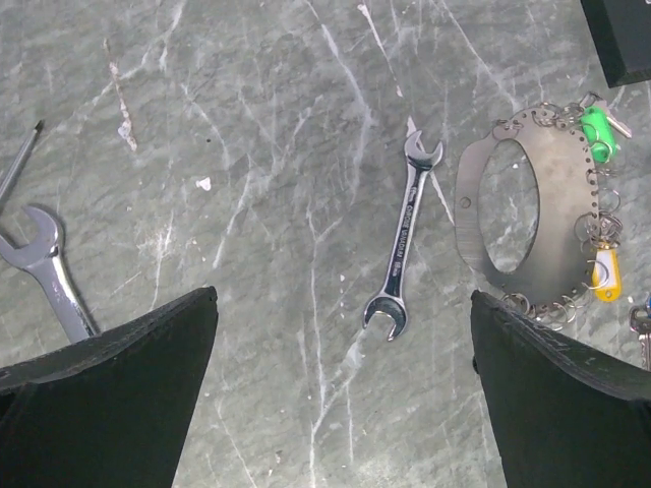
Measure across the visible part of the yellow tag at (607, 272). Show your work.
Physical size ≈ 4.2 cm
Endpoints: (607, 249), (607, 301)
Apparent size = 301 - 249 = 52 px
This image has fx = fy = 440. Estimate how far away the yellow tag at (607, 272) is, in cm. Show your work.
Distance from the camera = focal length × physical size / apparent size = 440 × 4.2 / 52 = 35.5 cm
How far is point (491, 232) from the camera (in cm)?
36.2
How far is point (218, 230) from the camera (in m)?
0.354
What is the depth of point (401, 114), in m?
0.373
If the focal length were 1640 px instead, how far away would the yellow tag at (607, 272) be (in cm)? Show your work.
Distance from the camera = focal length × physical size / apparent size = 1640 × 4.2 / 52 = 132.5 cm
